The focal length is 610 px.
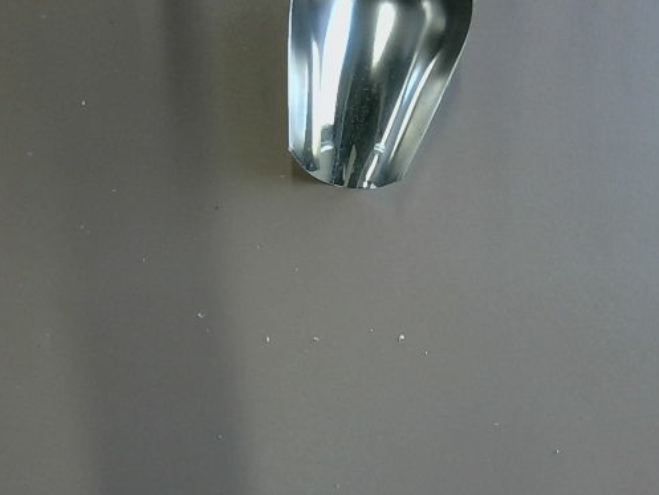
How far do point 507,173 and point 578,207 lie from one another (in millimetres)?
49

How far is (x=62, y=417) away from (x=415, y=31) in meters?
0.303

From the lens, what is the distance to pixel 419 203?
36.7cm

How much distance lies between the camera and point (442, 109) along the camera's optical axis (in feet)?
1.194

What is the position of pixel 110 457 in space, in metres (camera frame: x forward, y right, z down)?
(0.373, -0.130, 0.125)

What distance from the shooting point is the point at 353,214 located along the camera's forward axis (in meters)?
0.367

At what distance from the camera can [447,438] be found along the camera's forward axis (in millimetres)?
376

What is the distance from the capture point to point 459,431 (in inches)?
14.82

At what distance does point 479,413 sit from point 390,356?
6.6 cm

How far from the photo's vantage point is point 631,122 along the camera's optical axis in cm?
36.6

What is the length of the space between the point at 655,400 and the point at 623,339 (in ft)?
0.146

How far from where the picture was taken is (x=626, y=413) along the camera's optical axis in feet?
1.239

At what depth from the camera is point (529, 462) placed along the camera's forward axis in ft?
1.242

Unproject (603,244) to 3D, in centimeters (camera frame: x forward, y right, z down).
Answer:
(37.0, 16.9, -0.2)

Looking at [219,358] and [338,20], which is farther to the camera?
[219,358]

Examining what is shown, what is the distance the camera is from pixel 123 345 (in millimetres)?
369

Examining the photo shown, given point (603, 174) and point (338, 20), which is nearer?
point (338, 20)

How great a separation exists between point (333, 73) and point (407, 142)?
0.057 metres

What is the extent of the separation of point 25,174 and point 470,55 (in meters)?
0.269

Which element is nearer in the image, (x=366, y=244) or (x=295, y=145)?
(x=295, y=145)

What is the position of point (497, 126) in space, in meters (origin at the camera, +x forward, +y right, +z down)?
(0.365, 0.101, -0.073)
